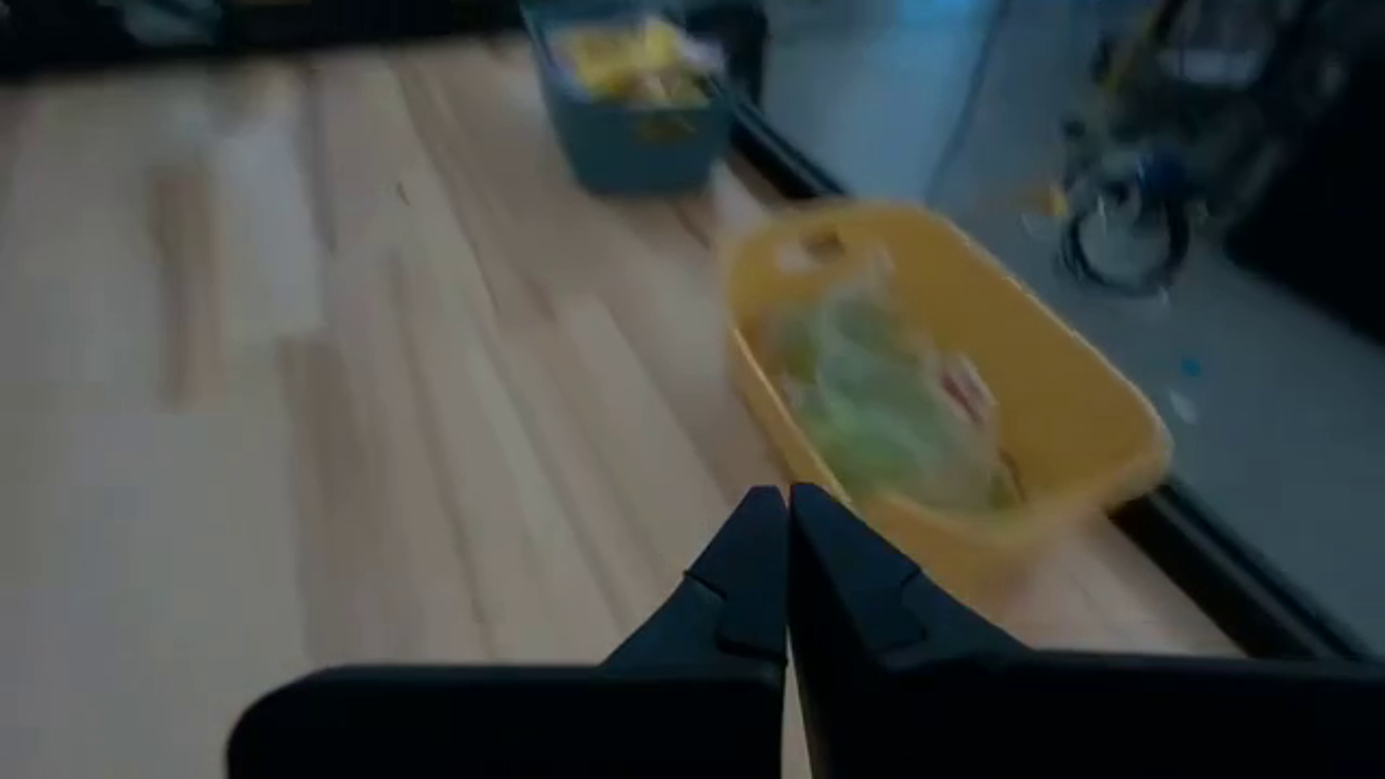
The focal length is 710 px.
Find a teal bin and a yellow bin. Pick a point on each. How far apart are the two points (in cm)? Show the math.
Teal bin: pixel (641, 150), depth ≈ 37.4 cm
Yellow bin: pixel (1085, 436), depth ≈ 24.3 cm
Difference in the image plane ≈ 21.9 cm
Depth difference = 37.4 − 24.3 = 13.1 cm
Distance = √(difference in the image plane² + depth difference²) = √(21.9² + 13.1²) = 25.5 cm
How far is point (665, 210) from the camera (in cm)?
39.4
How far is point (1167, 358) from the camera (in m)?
1.637
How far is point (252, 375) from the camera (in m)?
0.284
